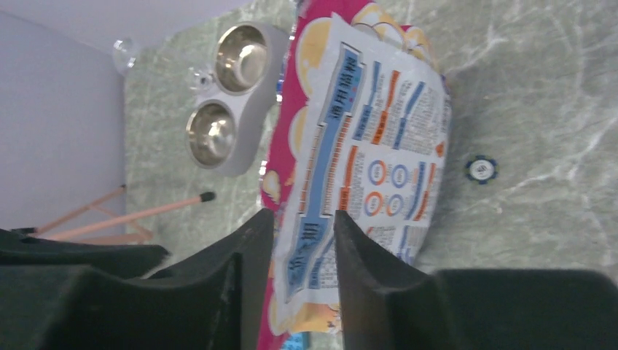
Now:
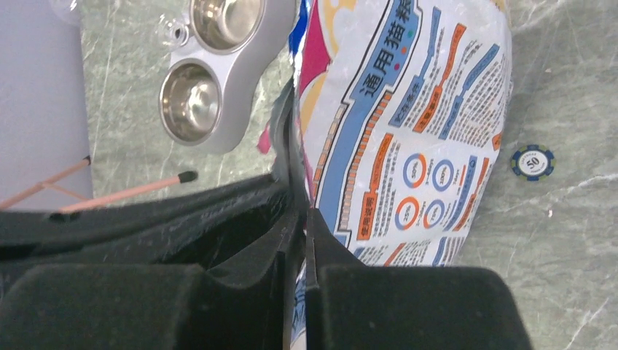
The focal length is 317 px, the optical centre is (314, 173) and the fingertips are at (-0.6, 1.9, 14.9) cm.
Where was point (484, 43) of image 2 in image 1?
[414, 81]
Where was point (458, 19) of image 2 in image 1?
[393, 67]
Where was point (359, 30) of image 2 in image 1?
[322, 79]
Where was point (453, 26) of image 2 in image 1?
[390, 72]
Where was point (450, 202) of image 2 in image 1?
[407, 196]
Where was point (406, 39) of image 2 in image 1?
[354, 82]
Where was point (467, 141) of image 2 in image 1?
[415, 151]
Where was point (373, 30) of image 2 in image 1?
[330, 78]
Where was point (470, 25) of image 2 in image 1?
[401, 70]
